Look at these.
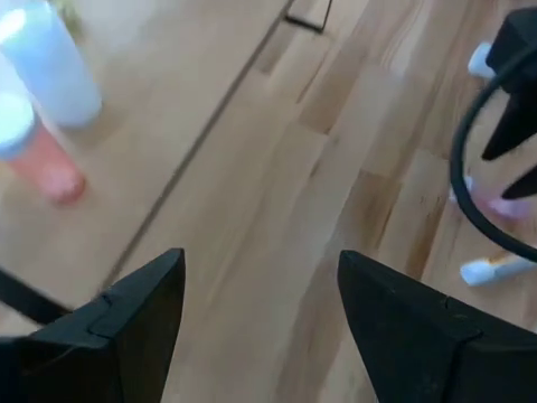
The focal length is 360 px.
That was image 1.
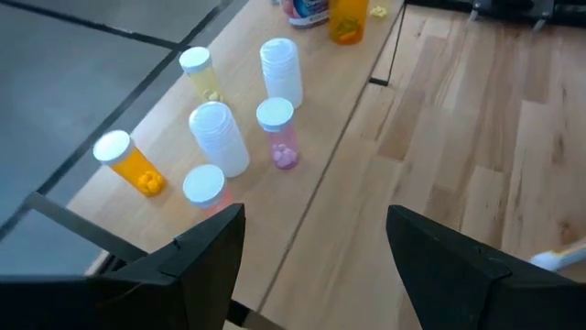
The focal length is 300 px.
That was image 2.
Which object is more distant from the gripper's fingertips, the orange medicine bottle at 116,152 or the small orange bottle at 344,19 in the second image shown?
The small orange bottle.
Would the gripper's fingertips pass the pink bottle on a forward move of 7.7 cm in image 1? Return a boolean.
True
